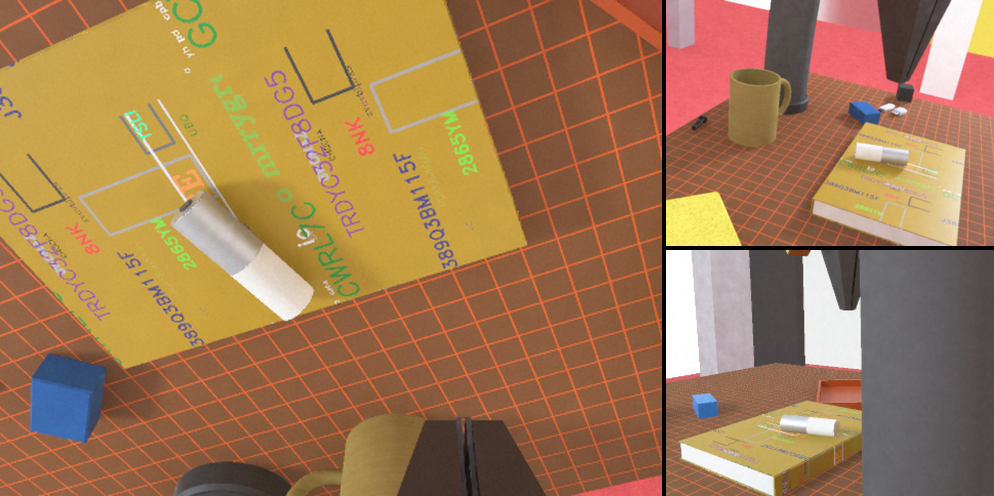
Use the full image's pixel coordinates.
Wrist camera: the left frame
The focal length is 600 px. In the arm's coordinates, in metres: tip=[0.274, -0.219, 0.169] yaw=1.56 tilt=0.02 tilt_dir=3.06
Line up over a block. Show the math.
Block: at (66, 397)
Where the gripper would land: (439, 154)
Error right in the picture ≈ -0.214 m
Error up in the picture ≈ -0.156 m
Picture right, in the arm's axes = (cos(yaw), sin(yaw)) = (cos(1.56), sin(1.56)) = (0.011, 1.000)
Picture up, in the arm's axes = (-sin(yaw), cos(yaw)) = (-1.000, 0.011)
Move = error right × picture right + error up × picture up = -0.214 × (0.011, 1.000) + (-0.156) × (-1.000, 0.011) = (0.154, -0.216) m
New position = tip + move = (0.274, -0.219) + (0.154, -0.216) = (0.428, -0.435) m
Length of the move = √(0.154² + (-0.216)²) = 0.265 m
Already lined up (within 0.02 m)? 0.265 ≥ 0.02, so no
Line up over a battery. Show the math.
Battery: at (241, 255)
Where the gripper would land: (439, 154)
Error right in the picture ≈ -0.088 m
Error up in the picture ≈ -0.040 m
Picture right, in the arm's axes = (cos(yaw), sin(yaw)) = (cos(1.56), sin(1.56)) = (0.011, 1.000)
Picture up, in the arm's axes = (-sin(yaw), cos(yaw)) = (-1.000, 0.011)
Move = error right × picture right + error up × picture up = -0.088 × (0.011, 1.000) + (-0.040) × (-1.000, 0.011) = (0.039, -0.088) m
New position = tip + move = (0.274, -0.219) + (0.039, -0.088) = (0.313, -0.307) m
Length of the move = √(0.039² + (-0.088)²) = 0.096 m
Already lined up (within 0.02 m)? 0.096 ≥ 0.02, so no
